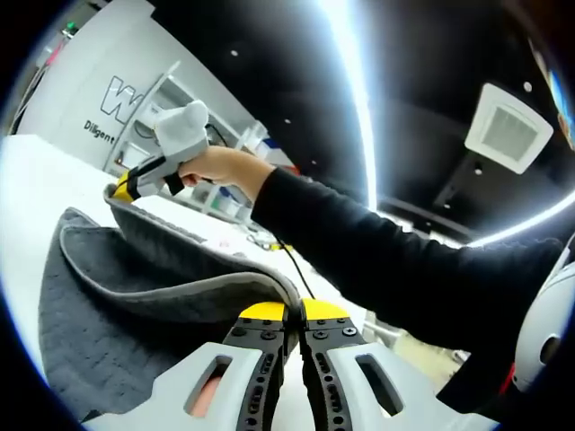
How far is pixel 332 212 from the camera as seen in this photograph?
0.225 meters

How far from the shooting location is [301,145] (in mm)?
3965

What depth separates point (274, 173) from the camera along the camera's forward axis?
0.254 meters

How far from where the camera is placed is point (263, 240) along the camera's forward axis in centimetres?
117.4

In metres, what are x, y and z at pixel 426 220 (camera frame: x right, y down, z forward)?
(3.693, 0.141, 4.198)

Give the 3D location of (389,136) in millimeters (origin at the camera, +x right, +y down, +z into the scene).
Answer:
(1511, -1191, 2433)

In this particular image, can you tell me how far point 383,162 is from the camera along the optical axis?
124.14 inches

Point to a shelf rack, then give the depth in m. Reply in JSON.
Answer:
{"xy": [170, 99], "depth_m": 1.895}

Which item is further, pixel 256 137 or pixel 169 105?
pixel 256 137

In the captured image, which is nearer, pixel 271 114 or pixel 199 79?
pixel 199 79

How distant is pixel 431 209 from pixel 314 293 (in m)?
4.444

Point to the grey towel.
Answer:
(135, 296)

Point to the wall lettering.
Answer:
[115,106]

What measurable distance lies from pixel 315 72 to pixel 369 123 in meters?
0.993

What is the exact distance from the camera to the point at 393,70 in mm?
1332

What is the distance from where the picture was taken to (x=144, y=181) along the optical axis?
0.205 m

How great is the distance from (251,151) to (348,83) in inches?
71.13

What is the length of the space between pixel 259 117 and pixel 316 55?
2063mm

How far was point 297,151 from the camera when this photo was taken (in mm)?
4343

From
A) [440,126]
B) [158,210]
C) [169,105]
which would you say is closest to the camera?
[158,210]
